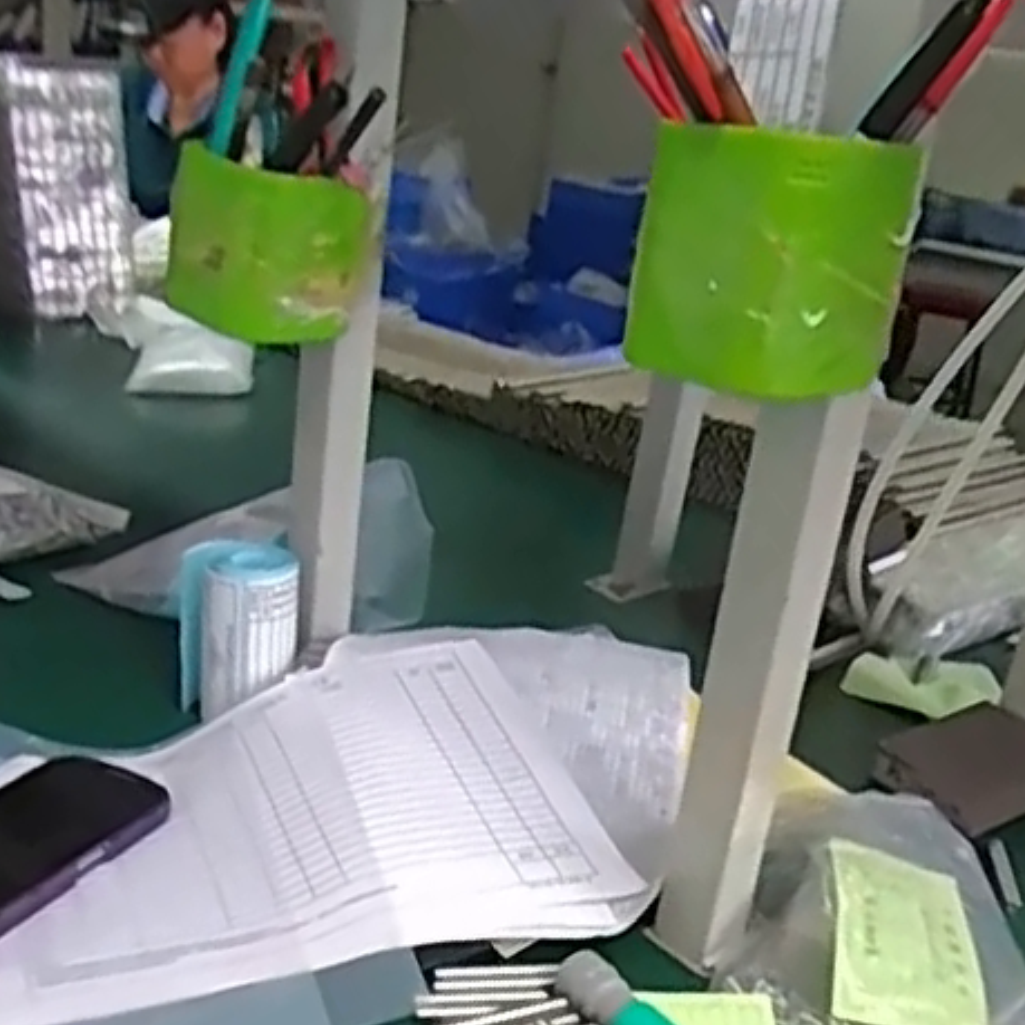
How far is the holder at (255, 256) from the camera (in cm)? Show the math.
Opposite edges: (171, 210), (366, 266)
Physical size ≈ 10.0 cm
Size in the image = √((366 − 171)² + (266 − 210)²) = 203 px
Focal length ≈ 1290 px
Depth = focal length × physical size ÷ size in the image = 1290 × 10.0 ÷ 203 = 63.5 cm
